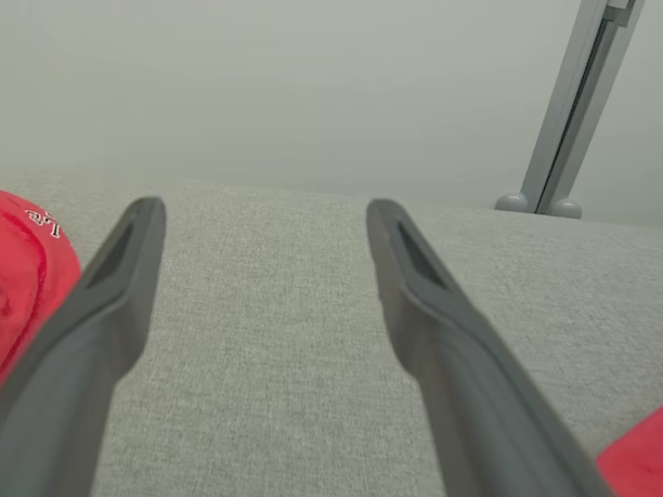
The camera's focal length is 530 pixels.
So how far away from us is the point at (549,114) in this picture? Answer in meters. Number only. 0.671
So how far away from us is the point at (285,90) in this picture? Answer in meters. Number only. 0.655
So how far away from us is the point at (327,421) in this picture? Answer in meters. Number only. 0.234
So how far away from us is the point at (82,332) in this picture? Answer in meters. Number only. 0.073
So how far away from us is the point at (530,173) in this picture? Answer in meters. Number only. 0.717
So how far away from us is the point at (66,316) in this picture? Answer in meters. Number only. 0.075
